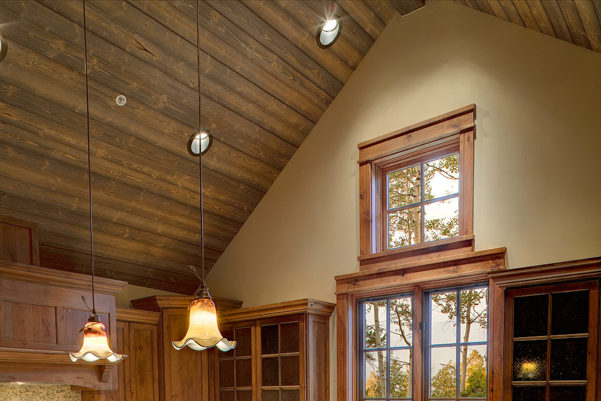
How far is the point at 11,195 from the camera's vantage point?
402 cm

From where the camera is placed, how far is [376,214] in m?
4.43

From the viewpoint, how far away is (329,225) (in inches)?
186

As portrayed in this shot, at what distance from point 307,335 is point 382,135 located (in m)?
1.70

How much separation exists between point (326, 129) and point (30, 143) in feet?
7.79

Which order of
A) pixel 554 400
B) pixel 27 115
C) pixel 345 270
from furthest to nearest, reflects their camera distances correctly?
pixel 345 270, pixel 27 115, pixel 554 400

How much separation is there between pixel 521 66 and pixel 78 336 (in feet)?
12.1

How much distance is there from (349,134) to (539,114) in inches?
62.8

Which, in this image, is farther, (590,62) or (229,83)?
(229,83)

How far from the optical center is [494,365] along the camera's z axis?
3.42 meters

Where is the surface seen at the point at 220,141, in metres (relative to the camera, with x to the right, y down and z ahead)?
(-0.67, -0.49, 4.60)

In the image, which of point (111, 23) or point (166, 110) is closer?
point (111, 23)

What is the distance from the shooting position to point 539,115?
141 inches

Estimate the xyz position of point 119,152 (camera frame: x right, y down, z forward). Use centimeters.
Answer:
(-138, -37, 422)

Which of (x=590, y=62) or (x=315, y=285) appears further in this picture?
(x=315, y=285)

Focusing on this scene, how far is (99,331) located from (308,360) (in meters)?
1.77

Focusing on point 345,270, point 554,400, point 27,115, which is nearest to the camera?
point 554,400

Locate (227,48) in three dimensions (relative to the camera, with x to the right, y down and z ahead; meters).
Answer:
(-0.53, -1.11, 4.03)

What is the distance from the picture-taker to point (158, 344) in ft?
16.1

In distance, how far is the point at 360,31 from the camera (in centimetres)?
444

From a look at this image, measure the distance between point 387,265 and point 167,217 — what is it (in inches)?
78.1

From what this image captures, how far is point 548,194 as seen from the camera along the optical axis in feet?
11.4

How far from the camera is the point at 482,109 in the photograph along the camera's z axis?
388 cm
